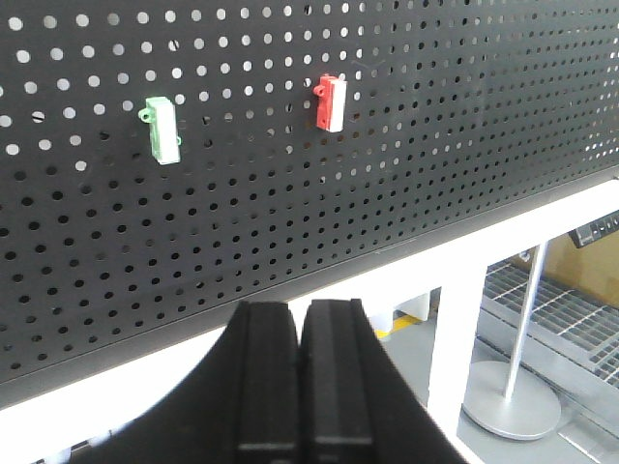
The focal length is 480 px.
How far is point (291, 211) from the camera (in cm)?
37.7
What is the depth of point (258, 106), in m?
0.326
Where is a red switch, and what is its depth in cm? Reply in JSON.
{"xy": [330, 91], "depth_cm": 33.6}
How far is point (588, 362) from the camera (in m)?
1.264
